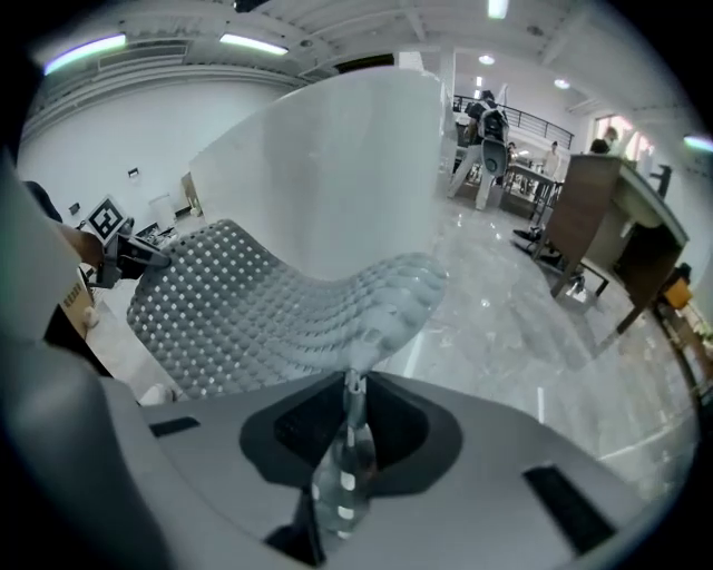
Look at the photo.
Which sits further from the lens, the point at 461,232 or the point at 458,218? Answer in JSON.
Answer: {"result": "point at 458,218"}
What's the 3D distance the point at 481,236 to the point at 458,218? Report lengths in cm. Roughly is fine. Answer in JSON.
Answer: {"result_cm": 40}
How far from the point at 452,224 is the point at 496,300? Report lengths in cm. Roughly is fine. Answer in JSON.
Answer: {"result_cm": 90}
What is the true 3D distance from the point at 497,335 to the point at 461,232? Report lengths in cm. Roughly is fine. Answer in JSON.
Answer: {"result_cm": 92}
